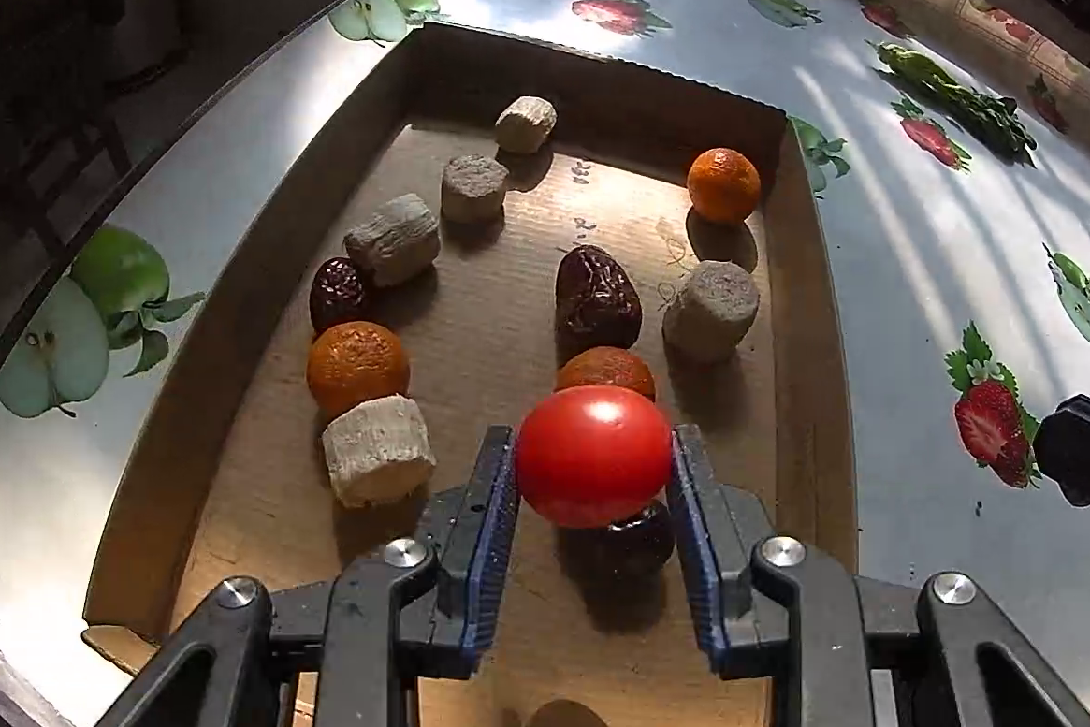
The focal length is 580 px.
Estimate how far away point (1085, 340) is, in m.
0.293
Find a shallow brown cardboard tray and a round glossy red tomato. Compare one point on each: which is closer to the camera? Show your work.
Shallow brown cardboard tray: pixel (812, 335), depth ≈ 21.0 cm
Round glossy red tomato: pixel (594, 457), depth ≈ 10.8 cm
Comparison: 10.8 < 21.0
Closer: round glossy red tomato
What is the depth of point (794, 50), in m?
0.423
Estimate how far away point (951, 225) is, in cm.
32.3
